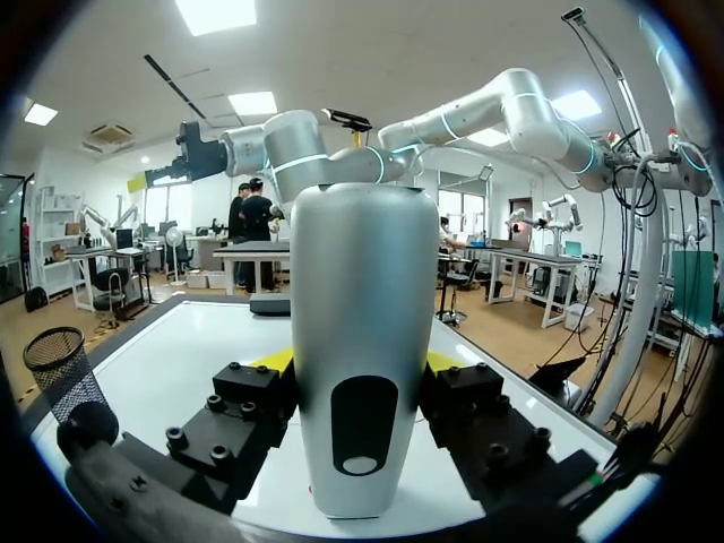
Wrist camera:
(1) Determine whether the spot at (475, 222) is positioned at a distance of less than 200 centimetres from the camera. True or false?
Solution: false
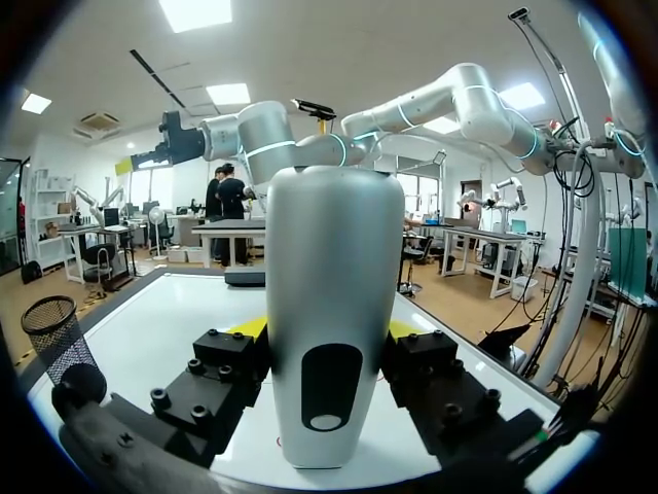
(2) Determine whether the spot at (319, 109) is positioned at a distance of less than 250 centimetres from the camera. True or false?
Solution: true
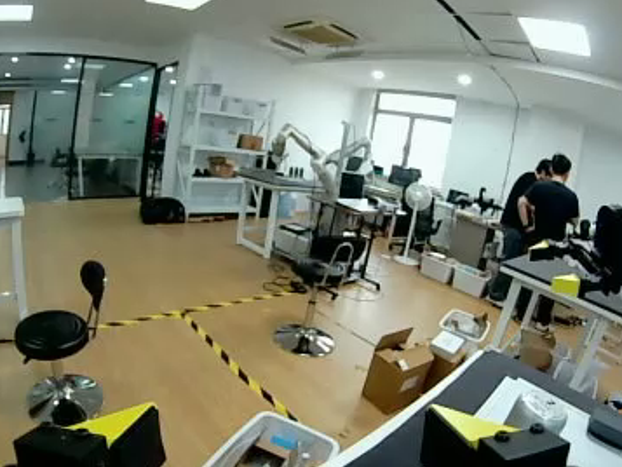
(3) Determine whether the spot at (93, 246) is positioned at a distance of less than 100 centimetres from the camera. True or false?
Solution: false
